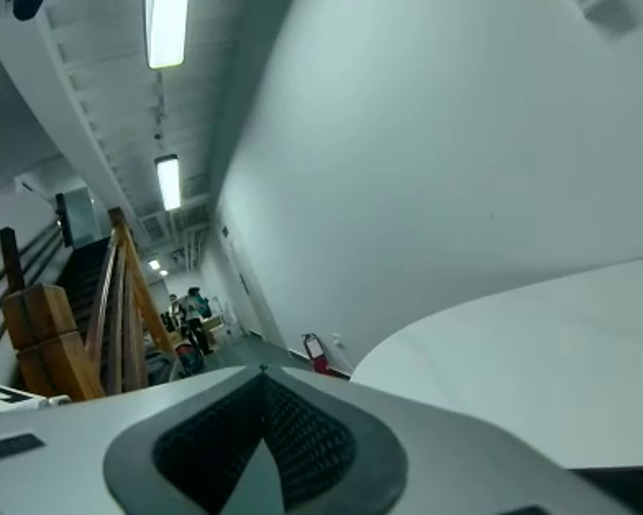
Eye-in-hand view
Q: How do pixel (x=451, y=291) and pixel (x=238, y=169) compare, which is closer to the camera?
A: Pixel (x=451, y=291)
Q: Quick one: depth of pixel (x=332, y=141)? Report lengths in centimeters.
A: 102cm
Q: What depth would a depth sensor at the camera report for pixel (x=136, y=204)? Report lengths in centimeters.
A: 261cm
Q: From where this photo was taken, how far away is pixel (x=328, y=327)? Report lengths in centimeters.
A: 177cm
Q: whats closer to the camera pixel (x=199, y=184) or pixel (x=278, y=45)
A: Pixel (x=278, y=45)
